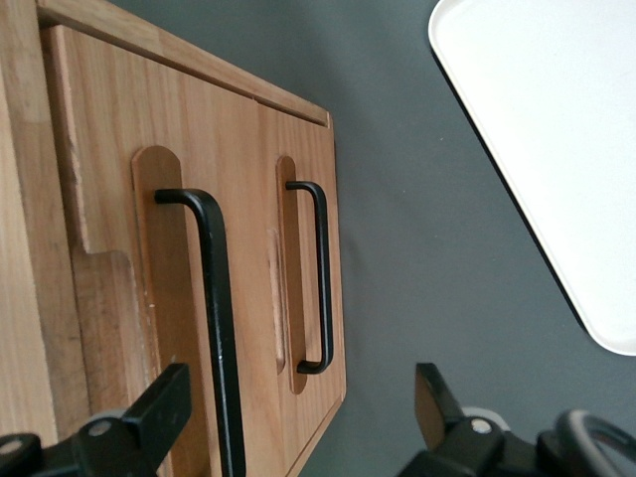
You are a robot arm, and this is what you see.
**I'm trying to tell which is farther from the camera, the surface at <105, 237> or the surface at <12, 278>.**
The surface at <105, 237>, by depth.

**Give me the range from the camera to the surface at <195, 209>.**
Roughly 7.0 inches from the viewpoint.

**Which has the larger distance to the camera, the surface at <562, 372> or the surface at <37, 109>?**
It's the surface at <562, 372>.

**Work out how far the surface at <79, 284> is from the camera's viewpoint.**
6.2 inches, roughly.

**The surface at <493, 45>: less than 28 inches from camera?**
yep

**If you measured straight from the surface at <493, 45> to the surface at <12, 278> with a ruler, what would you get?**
About 16.2 inches, straight-line.

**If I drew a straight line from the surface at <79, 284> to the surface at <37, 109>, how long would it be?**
Straight line: 2.7 inches.

